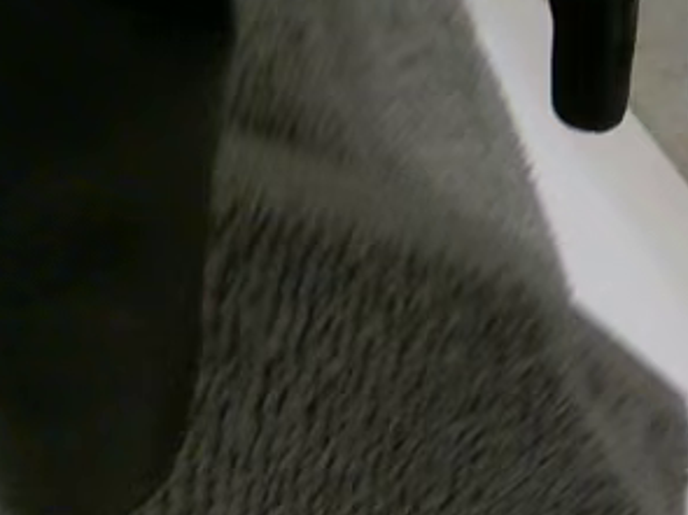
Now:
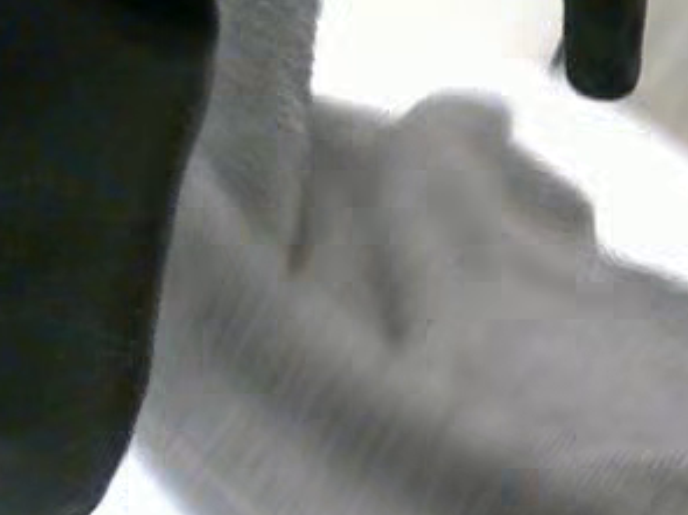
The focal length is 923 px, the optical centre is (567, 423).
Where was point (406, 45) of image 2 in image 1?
out of view
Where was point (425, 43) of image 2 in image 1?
out of view
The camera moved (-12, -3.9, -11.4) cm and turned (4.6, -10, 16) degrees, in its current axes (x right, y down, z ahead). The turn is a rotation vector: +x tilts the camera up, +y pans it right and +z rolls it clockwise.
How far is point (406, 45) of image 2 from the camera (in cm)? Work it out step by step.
Match in image 1: out of view, so can't triangulate
Depth by eye ≈ 87.8 cm
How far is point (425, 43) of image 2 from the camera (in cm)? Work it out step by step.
Match in image 1: out of view, so can't triangulate
Depth by eye ≈ 90.3 cm
